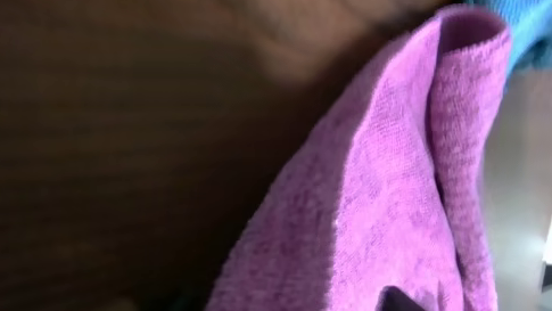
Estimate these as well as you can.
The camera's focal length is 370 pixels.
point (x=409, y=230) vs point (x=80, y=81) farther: Point (x=409, y=230).
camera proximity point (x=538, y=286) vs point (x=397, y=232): Point (x=397, y=232).
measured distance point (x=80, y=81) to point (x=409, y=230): 149 mm.
